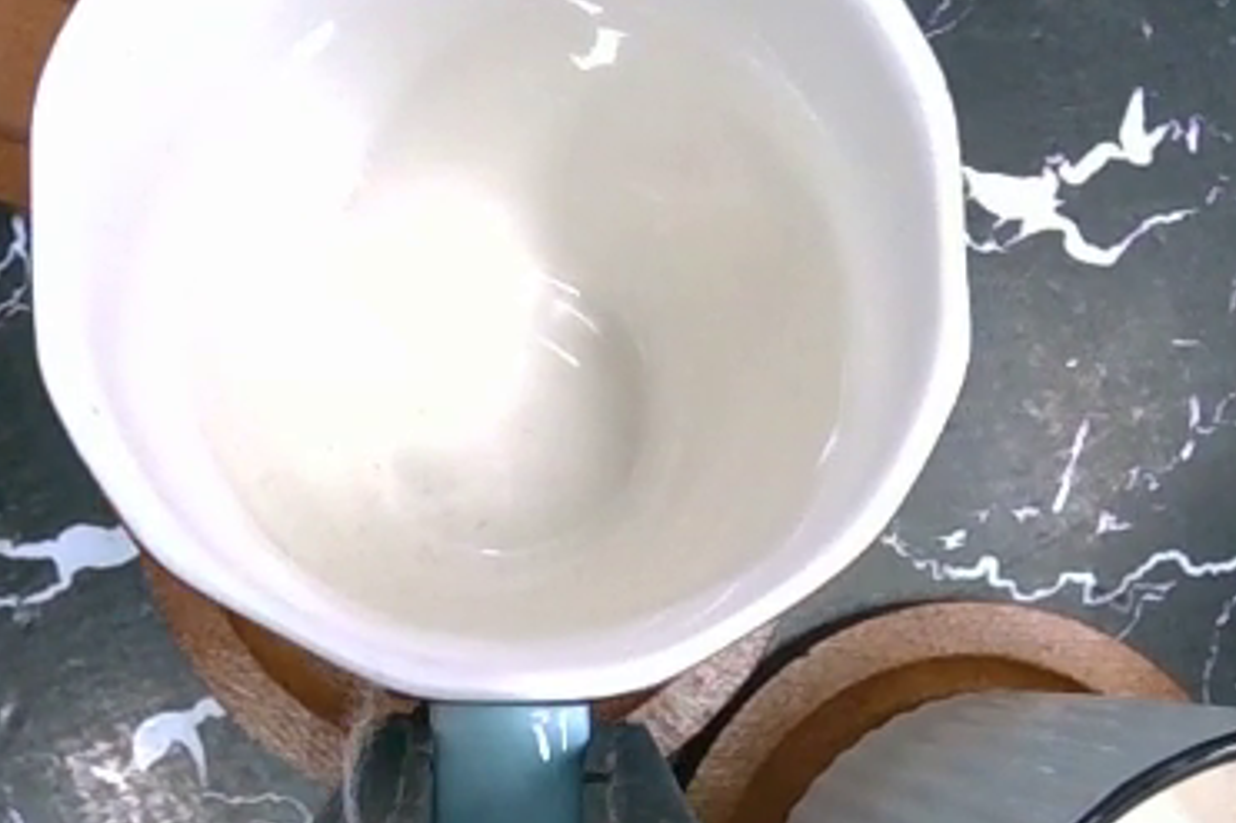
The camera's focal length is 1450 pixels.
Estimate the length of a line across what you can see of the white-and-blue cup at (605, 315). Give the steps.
True size ≈ 8.0 cm
Opposite edges: (181, 579), (948, 103)
Size in pixels = √((948 − 181)² + (579 − 103)²) = 903 px
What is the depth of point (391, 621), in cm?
13.1
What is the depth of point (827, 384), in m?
0.14
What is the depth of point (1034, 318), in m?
0.26
